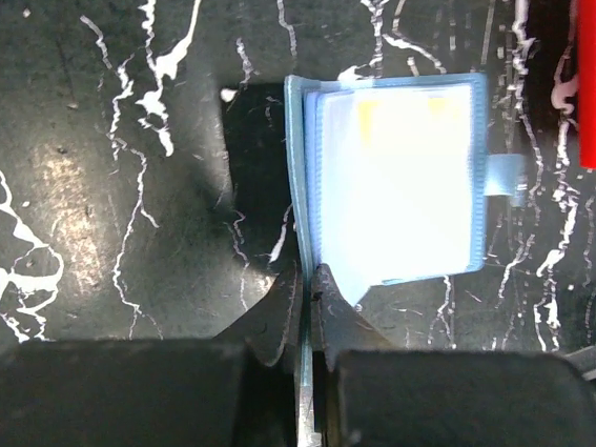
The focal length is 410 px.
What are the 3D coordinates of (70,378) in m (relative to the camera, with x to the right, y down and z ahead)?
(-0.018, 0.012, 0.032)

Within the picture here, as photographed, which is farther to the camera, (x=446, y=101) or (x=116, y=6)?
(x=446, y=101)

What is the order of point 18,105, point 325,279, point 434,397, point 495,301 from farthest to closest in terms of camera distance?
1. point 495,301
2. point 18,105
3. point 325,279
4. point 434,397

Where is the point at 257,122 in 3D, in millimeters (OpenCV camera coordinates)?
(-18, -45, 182)

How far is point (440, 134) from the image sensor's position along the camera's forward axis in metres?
0.19

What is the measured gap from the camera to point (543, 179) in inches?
9.28

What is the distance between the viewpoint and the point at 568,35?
0.710 feet

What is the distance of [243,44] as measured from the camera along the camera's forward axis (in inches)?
6.80

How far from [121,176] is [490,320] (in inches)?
8.78

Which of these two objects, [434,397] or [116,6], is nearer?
[434,397]

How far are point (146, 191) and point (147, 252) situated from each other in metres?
0.03

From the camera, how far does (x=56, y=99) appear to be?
159mm

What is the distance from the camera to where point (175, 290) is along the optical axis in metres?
0.19

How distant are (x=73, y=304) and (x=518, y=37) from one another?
0.828 feet

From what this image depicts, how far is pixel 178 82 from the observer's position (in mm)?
169

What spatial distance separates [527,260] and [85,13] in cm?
26.0

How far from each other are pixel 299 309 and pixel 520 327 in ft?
0.72

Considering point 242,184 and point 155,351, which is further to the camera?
point 242,184

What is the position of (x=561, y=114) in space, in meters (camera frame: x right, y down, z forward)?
(0.152, -0.063, 0.228)

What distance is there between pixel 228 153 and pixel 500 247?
0.17 meters

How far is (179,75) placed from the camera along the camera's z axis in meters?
0.17

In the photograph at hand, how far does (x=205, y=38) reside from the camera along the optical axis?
168mm

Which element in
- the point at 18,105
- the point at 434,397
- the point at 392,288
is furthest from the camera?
the point at 392,288
